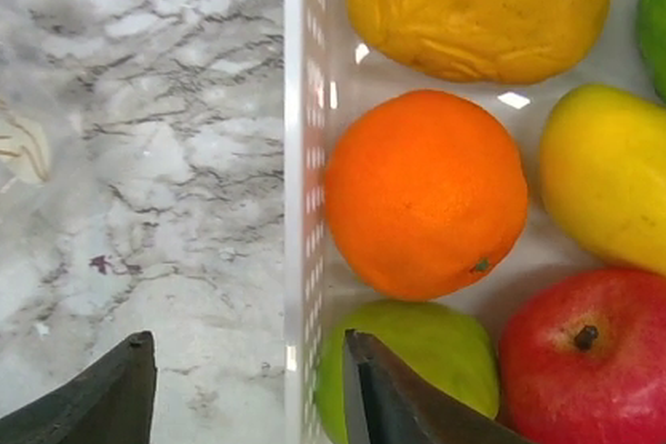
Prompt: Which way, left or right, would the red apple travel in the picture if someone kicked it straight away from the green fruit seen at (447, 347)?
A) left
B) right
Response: B) right

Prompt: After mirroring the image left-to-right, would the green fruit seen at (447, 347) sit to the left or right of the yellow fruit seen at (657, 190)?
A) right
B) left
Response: A) right

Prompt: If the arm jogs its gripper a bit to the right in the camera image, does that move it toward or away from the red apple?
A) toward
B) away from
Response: A) toward

